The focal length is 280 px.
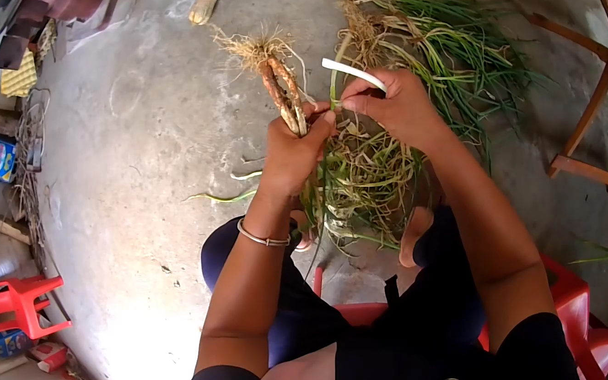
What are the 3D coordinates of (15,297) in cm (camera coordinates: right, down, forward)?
(-169.2, 63.1, 89.2)

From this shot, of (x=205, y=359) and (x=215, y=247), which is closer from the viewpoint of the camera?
(x=205, y=359)

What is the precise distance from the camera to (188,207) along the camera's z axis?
36.04 inches

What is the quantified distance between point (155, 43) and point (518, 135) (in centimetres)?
136.5

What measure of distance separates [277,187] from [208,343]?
8.56 inches

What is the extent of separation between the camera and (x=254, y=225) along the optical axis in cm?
30.9

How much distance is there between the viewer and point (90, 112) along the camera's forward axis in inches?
40.62

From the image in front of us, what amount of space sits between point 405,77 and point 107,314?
1545 mm

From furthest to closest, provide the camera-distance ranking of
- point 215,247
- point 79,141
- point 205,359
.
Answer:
point 79,141 → point 215,247 → point 205,359

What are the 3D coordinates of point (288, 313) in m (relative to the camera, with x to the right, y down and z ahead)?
(-0.021, 0.189, 0.405)

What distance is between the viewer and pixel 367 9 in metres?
0.78

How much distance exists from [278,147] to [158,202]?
2.769 ft

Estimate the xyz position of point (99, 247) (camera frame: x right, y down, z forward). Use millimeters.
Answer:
(-954, 267, 1050)

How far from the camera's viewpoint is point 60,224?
3.614 feet

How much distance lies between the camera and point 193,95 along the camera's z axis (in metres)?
0.90

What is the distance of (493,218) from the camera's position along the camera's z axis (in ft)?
0.81

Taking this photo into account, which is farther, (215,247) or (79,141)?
(79,141)

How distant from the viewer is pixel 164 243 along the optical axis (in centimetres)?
95.5

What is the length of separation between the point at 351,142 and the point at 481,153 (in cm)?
41.1

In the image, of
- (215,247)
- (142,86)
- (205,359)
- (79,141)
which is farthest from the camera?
(79,141)

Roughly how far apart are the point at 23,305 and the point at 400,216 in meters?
1.86

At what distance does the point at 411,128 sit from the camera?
270mm
